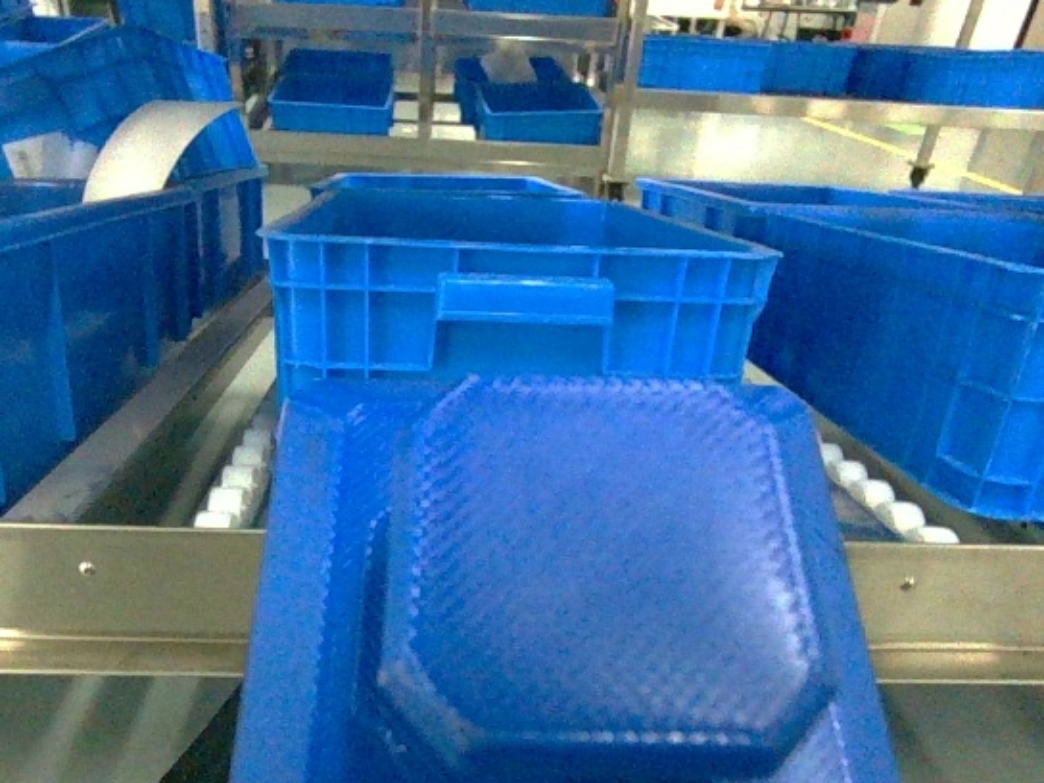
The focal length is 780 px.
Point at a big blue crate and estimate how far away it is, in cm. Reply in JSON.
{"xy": [440, 284], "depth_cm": 45.6}
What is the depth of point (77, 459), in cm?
50.8
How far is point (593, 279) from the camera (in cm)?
46.9
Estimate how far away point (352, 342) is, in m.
0.481
